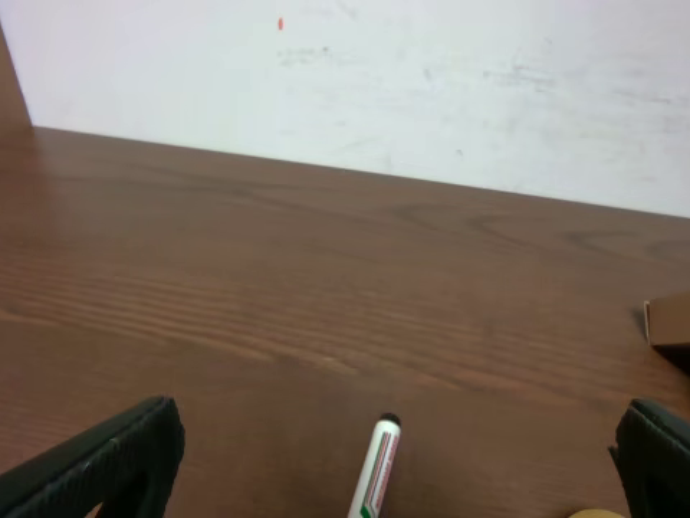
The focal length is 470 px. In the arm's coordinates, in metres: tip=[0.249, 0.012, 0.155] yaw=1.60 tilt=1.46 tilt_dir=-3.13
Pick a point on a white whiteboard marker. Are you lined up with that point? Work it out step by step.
White whiteboard marker: at (385, 436)
Where the gripper would land, going straight down: below the image
Error right in the image ≈ 0.012 m
Error up in the image ≈ 0.110 m
Image right, in the arm's axes = (cos(yaw), sin(yaw)) = (cos(1.60), sin(1.60)) = (-0.029, 1.000)
Image up, in the arm's axes = (-sin(yaw), cos(yaw)) = (-1.000, -0.029)
Move = error right × image right + error up × image up = 0.012 × (-0.029, 1.000) + 0.110 × (-1.000, -0.029) = (-0.110, 0.009) m
Target = tip + move = (0.249, 0.012) + (-0.110, 0.009) = (0.139, 0.021) m
Length of the move = √((-0.110)² + 0.009²) = 0.110 m
Lined up (within 0.02 m)? 0.110 ≥ 0.02, so no
